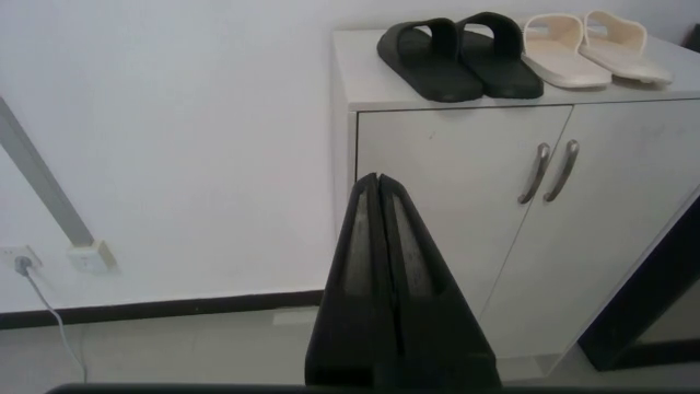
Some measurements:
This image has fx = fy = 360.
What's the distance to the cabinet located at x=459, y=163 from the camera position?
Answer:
Approximately 36.6 cm
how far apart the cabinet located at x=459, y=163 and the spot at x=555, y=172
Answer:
Approximately 11.9 cm
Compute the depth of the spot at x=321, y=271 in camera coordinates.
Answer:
Approximately 81.8 cm
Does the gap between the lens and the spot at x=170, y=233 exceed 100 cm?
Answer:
Nope
